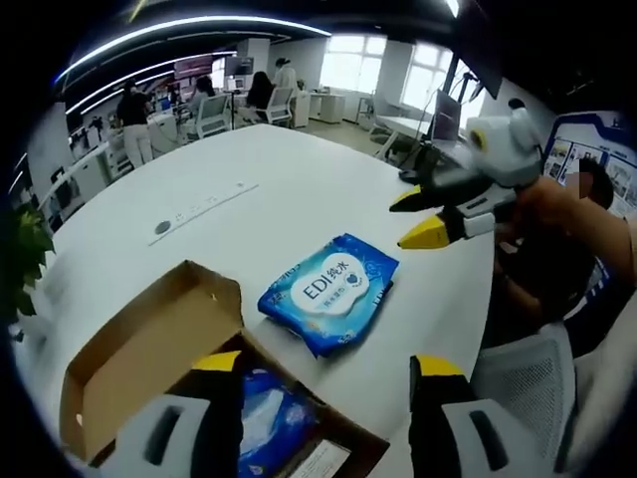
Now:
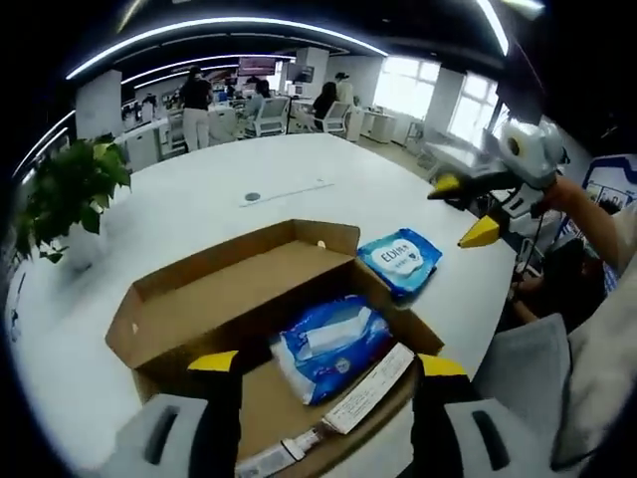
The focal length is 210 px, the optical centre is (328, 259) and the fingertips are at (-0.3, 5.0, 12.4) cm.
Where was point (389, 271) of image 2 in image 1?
[317, 314]
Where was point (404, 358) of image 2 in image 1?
[335, 458]
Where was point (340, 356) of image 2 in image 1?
[248, 462]
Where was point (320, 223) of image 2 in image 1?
[208, 270]
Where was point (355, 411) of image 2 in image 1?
out of view
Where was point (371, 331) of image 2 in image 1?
[286, 423]
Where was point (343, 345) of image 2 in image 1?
[249, 451]
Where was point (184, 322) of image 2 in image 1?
[113, 410]
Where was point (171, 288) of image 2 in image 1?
[97, 367]
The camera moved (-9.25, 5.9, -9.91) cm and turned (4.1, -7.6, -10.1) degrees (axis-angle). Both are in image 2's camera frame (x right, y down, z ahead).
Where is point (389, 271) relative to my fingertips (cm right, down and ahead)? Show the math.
Match in image 1: (317, 314)
Lens distortion: small
Without the rotation = (317, 314) rotated by (-4.1, 7.6, 10.1) degrees = (334, 330)
Shift in y = 330 - 271 = 59 px
Pixels from centre = 330 - 259 = 71 px
Depth = (focal length * move down - pixels from centre * move ahead) / shift = (210 * 5.9 - 71 * (-9.91)) / 59 = (1239 - (-703.61)) / 59 = 1942.61 / 59 = 32.9 cm
Right of the camera ≈ 9.9 cm
Down from the camera ≈ 1.9 cm
Offset = (right, down, depth) - fingertips = (9.9, 1.9, 32.9) - (-0.3, 5.0, 12.4) = (10.2, -3.1, 20.5) cm
Between the fingers? no
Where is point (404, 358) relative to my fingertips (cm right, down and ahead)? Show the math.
Match in image 1: (335, 458)
Lens distortion: too large to triangulate
Estimated depth ≈ 19.9 cm
Right of the camera ≈ 8.3 cm
Down from the camera ≈ 10.8 cm
Offset = (right, down, depth) - fingertips = (8.3, 10.8, 19.9) - (-0.3, 5.0, 12.4) = (8.6, 5.8, 7.5) cm
Between the fingers? no
